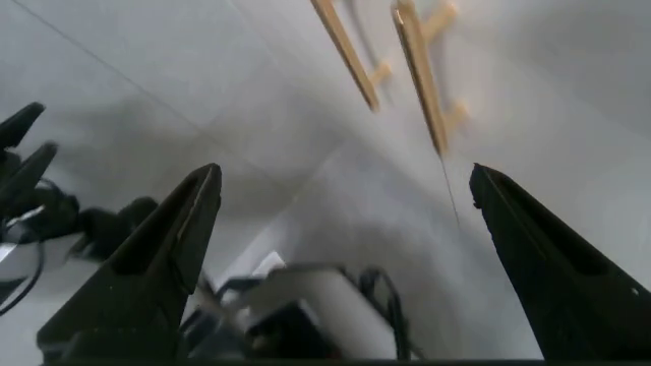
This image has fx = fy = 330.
[request] Is the distance from the camera to the spot at (x=307, y=125) smaller than the distance from the camera to the spot at (x=495, y=307)? Yes or no?
[reply] no
[request] Tell me the distance from the viewpoint to the spot at (x=302, y=240).
[reply] 0.96 meters
[request] From this vantage point, how far off is the spot at (x=177, y=175)?
[reply] 0.78 meters
[request] Which one is closer up, the spot at (x=368, y=312) or the spot at (x=227, y=248)?
[reply] the spot at (x=368, y=312)
[request] I need to know if the spot at (x=235, y=196) is closer than 2 meters to the camera. Yes or no?
[reply] yes
